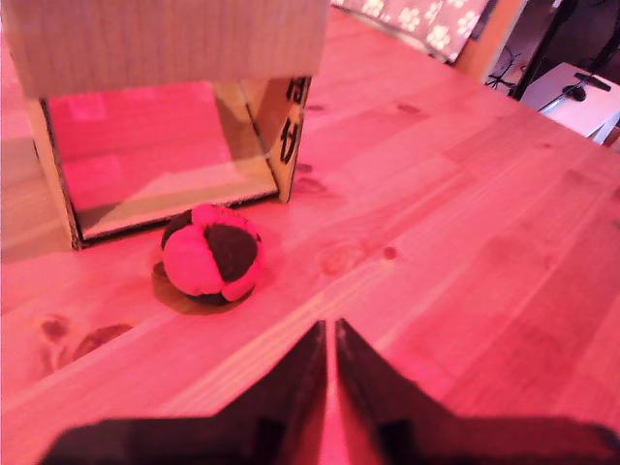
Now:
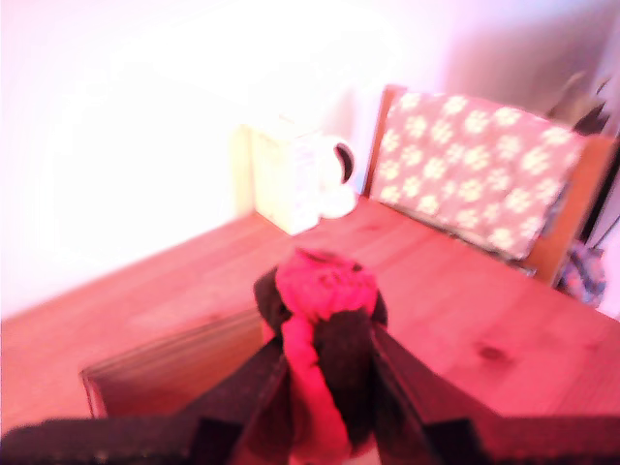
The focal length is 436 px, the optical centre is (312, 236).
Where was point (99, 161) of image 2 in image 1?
out of view
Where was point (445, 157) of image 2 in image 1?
out of view
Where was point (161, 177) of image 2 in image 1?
out of view
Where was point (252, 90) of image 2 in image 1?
out of view
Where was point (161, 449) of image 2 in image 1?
on the gripper
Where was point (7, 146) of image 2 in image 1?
out of view
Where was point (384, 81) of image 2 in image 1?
out of view
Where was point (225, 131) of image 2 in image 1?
out of view
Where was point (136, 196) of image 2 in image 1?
out of view
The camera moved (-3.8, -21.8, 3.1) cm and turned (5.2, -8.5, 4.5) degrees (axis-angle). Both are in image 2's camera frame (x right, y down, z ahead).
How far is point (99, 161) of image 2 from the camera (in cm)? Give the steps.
In image 1: out of view, so can't triangulate
Estimated depth: about 48.7 cm
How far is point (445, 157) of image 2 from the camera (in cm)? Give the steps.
In image 1: out of view, so can't triangulate
Estimated depth: about 64.0 cm
